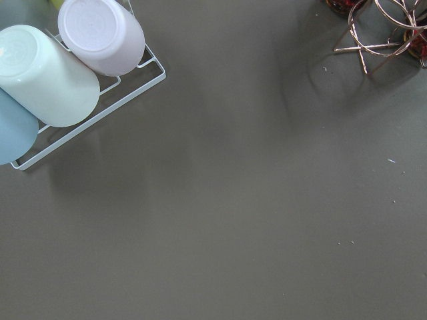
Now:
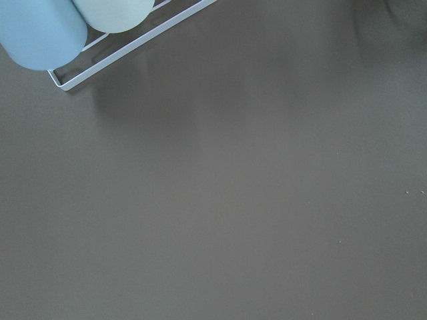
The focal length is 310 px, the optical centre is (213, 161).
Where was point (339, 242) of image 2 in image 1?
[282, 294]
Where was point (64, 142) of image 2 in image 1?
[22, 219]
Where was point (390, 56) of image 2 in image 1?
[315, 122]
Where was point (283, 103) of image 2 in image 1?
[225, 169]
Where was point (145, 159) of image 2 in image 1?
[100, 230]
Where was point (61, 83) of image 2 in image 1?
[18, 164]
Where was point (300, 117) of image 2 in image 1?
[240, 180]
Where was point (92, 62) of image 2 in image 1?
[48, 142]
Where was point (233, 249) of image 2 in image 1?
[186, 309]
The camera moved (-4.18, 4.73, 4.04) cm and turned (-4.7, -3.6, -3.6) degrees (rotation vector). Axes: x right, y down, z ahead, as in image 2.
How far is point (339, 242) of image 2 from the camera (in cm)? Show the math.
Same point in image 1: (282, 294)
Lens distortion: small
With the camera's turn undone = (282, 294) rotated by (4.7, 3.6, 3.6) degrees = (293, 271)
Disparity in x = 293 − 339 = -46 px
Pixels from centre = 293 − 213 = 80 px
Depth = (focal length × move right − pixels from centre × move ahead) / disparity = (310 × (-4.18) − 80 × 4.04) / (-46) = (-1295.8 − 323.2) / (-46) = -1619 / (-46) = 35.2 cm
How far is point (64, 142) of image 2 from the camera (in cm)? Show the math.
Same point in image 1: (22, 219)
Lens distortion: small
With the camera's turn undone = (22, 219) rotated by (4.7, 3.6, 3.6) degrees = (47, 181)
Disparity in y = 181 − 142 = 39 px
Pixels from centre = 181 − 161 = 20 px
Depth = (focal length × move down − pixels from centre × move ahead) / disparity = (310 × 4.73 − 20 × 4.04) / 39 = (1466.3 − 80.8) / 39 = 1385.5 / 39 = 35.5 cm
